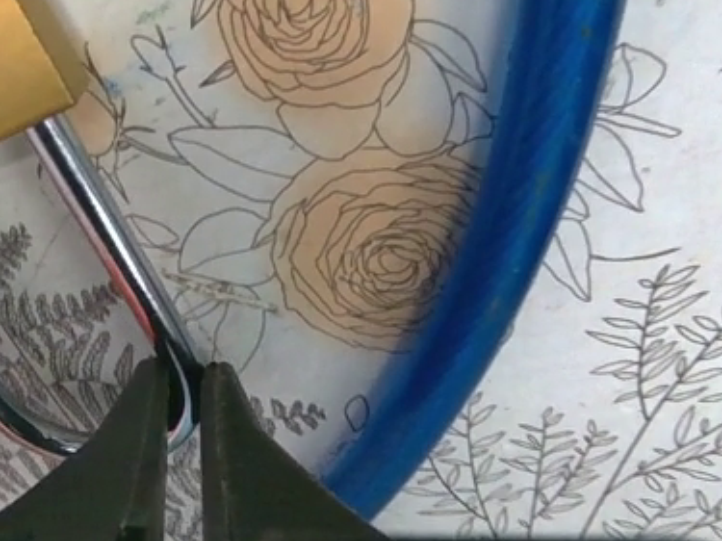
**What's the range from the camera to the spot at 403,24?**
11.3 centimeters

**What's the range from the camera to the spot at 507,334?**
14.5 centimeters

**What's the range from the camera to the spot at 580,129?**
11.2 centimeters

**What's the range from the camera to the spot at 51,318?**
14.4 centimeters

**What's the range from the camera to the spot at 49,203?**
12.9 centimeters

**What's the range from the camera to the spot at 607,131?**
12.3 centimeters

